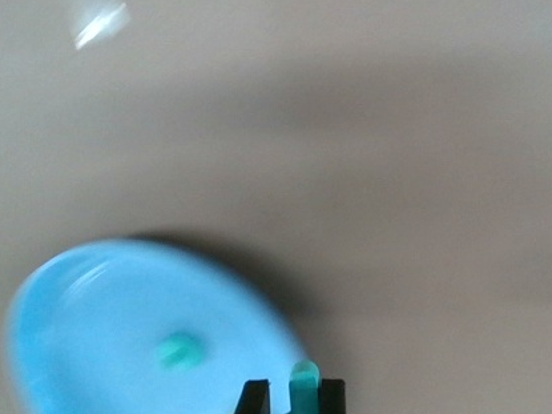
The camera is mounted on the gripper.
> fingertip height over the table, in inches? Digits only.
4.2
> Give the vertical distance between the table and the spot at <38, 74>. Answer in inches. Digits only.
0.0
